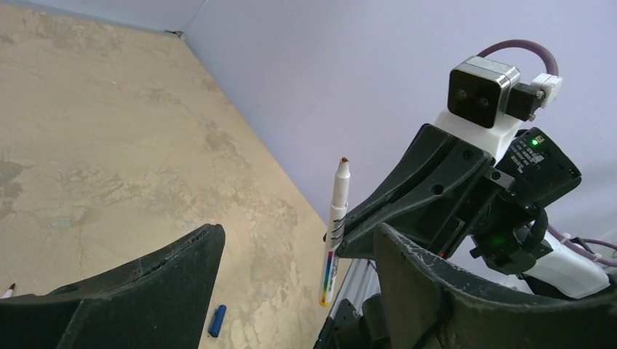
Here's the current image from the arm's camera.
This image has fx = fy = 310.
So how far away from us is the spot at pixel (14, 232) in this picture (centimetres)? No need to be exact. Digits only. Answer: 31
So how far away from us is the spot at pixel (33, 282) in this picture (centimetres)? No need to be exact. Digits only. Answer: 30
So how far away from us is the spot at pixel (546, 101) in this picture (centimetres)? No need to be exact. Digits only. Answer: 22
